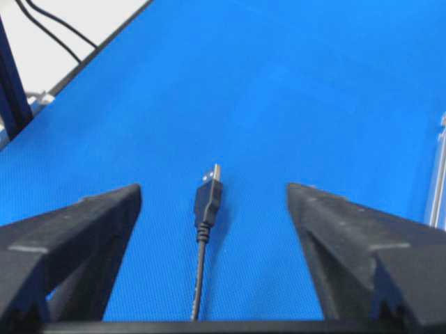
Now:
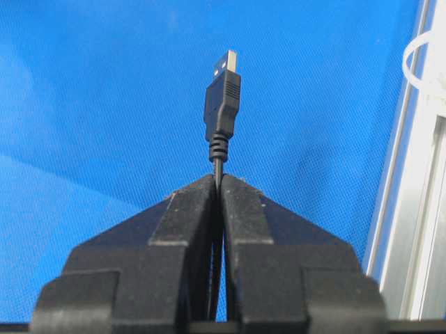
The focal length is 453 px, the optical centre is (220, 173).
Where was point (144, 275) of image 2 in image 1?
on the gripper
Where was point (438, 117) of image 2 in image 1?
out of view
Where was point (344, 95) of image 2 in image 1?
hidden
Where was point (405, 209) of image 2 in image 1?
out of view
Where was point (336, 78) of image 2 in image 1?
hidden
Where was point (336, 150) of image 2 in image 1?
out of view
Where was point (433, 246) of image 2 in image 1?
out of view
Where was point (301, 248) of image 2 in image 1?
on the gripper
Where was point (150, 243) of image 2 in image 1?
on the gripper
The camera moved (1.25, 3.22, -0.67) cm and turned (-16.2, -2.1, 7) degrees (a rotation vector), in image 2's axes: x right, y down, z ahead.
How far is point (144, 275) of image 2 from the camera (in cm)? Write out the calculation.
Match in image 1: it moves with the camera, so can't triangulate
Depth ≈ 8.1 cm
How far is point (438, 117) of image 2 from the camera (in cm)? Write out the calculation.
Match in image 1: out of view, so can't triangulate
Depth ≈ 20.8 cm
